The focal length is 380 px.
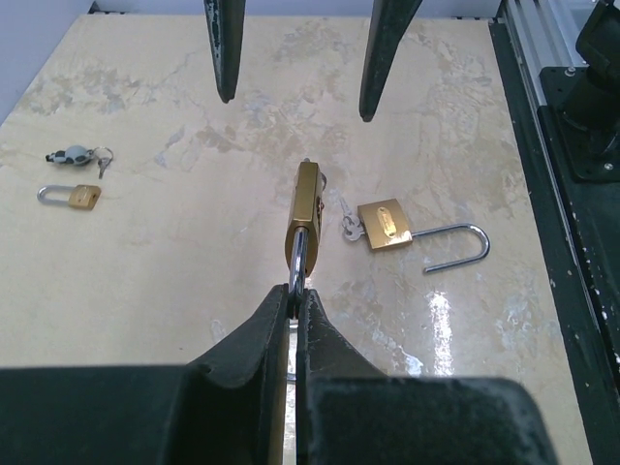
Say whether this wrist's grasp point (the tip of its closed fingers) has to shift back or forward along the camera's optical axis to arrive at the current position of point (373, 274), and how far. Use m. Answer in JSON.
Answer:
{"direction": "forward", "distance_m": 0.242}

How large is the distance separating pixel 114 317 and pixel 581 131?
1.892 feet

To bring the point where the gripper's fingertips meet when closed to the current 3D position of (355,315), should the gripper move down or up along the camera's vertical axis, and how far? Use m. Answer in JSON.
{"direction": "down", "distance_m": 0.054}

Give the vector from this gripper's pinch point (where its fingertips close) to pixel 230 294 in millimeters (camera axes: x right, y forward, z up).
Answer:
(-80, 237, -35)

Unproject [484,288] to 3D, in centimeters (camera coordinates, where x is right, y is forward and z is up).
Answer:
(17.0, 37.9, -5.3)

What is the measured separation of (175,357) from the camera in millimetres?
355

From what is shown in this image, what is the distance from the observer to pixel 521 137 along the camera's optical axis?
483 mm

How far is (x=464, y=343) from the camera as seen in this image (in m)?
0.35

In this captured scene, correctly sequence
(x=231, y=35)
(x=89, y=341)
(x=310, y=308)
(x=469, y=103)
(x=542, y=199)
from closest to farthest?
(x=310, y=308), (x=231, y=35), (x=89, y=341), (x=542, y=199), (x=469, y=103)

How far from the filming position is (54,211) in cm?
44.6

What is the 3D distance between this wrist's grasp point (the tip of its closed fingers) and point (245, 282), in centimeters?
25.3

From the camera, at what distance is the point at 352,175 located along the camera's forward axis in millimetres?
457

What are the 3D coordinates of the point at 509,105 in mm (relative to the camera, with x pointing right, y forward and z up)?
(265, 513, 179)

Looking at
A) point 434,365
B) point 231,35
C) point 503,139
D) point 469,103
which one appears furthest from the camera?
point 469,103

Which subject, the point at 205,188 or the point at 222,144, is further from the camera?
the point at 222,144

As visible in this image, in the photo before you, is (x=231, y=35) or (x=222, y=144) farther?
(x=222, y=144)

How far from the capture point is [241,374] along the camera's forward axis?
2.77 inches

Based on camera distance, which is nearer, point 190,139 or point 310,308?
point 310,308

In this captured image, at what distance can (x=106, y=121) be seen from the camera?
20.49 inches

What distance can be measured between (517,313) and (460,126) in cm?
25.4

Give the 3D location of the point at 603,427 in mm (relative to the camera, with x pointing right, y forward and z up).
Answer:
(242, 316, -162)

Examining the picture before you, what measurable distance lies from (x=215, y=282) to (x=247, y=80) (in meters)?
0.32

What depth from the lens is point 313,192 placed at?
14.2 cm

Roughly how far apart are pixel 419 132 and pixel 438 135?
2.4 centimetres

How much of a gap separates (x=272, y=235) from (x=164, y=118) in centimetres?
25.0

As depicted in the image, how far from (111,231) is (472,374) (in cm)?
40.7

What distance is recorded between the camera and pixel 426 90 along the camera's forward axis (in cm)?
52.9
